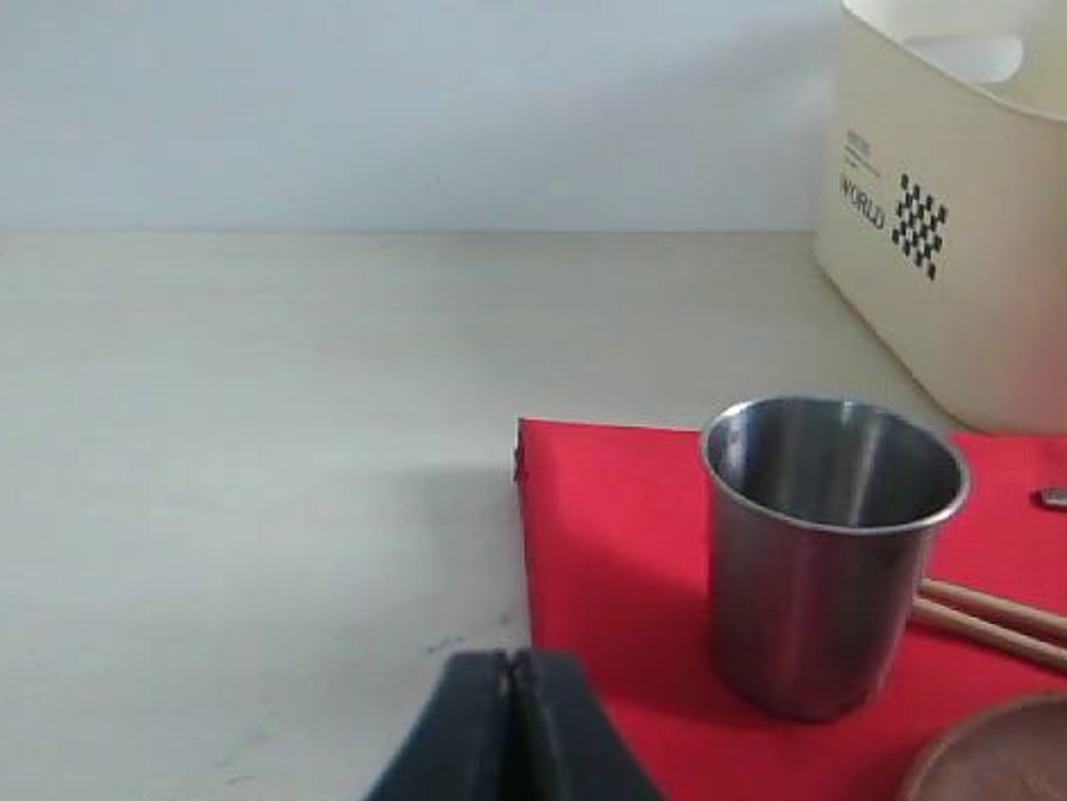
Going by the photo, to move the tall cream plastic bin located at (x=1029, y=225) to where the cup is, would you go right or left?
left
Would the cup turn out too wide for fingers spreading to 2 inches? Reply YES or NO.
YES
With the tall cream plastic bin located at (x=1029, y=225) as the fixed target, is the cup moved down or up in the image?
up
